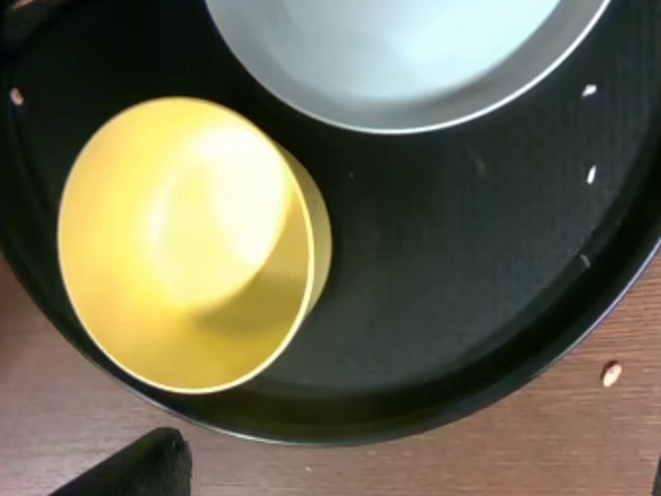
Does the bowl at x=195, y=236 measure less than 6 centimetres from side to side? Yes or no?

No

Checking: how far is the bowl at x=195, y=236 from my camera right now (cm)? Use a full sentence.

Along the camera's viewing axis, the bowl at x=195, y=236 is 30.3 centimetres out.

